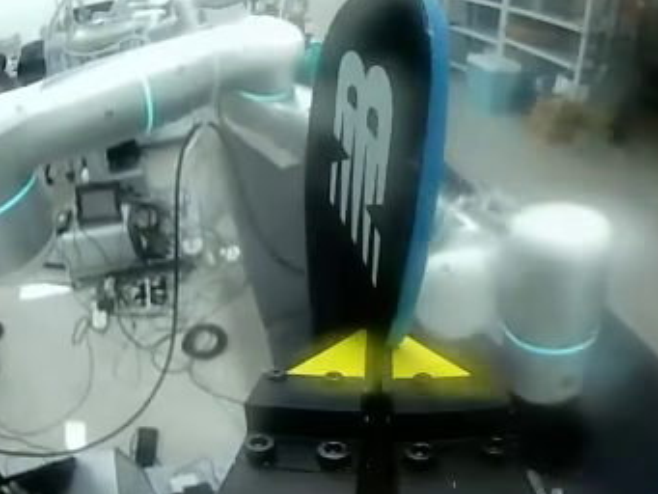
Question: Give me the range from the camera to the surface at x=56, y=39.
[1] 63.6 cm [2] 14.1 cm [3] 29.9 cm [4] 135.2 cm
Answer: [4]

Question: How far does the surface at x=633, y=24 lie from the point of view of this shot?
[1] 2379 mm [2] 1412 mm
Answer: [1]

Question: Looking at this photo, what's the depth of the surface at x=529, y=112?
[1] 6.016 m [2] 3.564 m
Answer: [2]

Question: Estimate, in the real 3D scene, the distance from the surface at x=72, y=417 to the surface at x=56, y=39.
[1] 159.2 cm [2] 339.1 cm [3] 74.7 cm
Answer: [1]

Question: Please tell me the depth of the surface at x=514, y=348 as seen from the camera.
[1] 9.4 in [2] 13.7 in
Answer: [2]

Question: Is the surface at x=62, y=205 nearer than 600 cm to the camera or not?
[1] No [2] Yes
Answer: [2]

